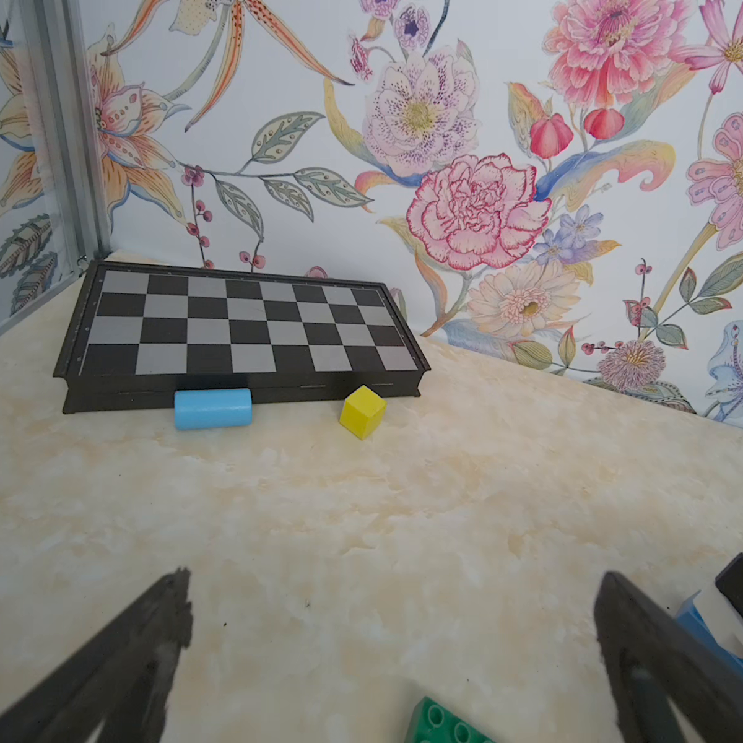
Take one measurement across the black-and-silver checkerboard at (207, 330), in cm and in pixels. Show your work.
Actual size ≈ 30.7 cm
Endpoints: (66, 338), (402, 321)
Size in the image = sqrt((402 - 66)^2 + (338 - 321)^2) = 336 px
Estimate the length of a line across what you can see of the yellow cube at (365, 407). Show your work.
Actual size ≈ 4.0 cm
Endpoints: (348, 430), (376, 394)
Size in the image = sqrt((376 - 348)^2 + (430 - 394)^2) = 46 px
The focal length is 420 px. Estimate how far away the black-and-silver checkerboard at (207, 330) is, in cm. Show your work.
Distance = focal length * actual size / size in the image = 420 * 30.7 / 336 = 38.4 cm
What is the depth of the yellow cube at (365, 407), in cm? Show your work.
Distance = focal length * actual size / size in the image = 420 * 4.0 / 46 = 36.5 cm
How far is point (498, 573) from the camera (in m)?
0.32
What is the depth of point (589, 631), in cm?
30.9
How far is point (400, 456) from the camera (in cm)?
38.3
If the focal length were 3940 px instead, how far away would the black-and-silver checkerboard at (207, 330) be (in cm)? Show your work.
Distance = focal length * actual size / size in the image = 3940 * 30.7 / 336 = 360.0 cm
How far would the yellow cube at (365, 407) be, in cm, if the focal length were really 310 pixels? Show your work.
Distance = focal length * actual size / size in the image = 310 * 4.0 / 46 = 27.0 cm
